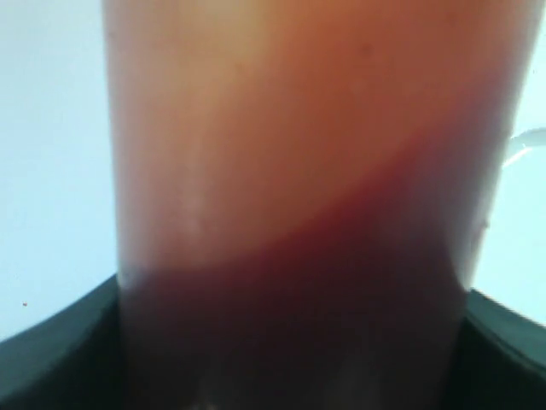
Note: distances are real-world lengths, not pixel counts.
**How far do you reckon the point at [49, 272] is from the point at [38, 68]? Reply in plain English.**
The estimated distance from the point at [38, 68] to the point at [49, 272] is 6.4 inches.

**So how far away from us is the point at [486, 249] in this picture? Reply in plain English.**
The image puts the point at [486, 249] at a depth of 10.9 inches.

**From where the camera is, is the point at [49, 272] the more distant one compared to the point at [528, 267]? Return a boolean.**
True

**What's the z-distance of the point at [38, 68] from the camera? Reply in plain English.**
The point at [38, 68] has a depth from the camera of 11.6 inches.

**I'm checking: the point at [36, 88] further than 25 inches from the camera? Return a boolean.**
False

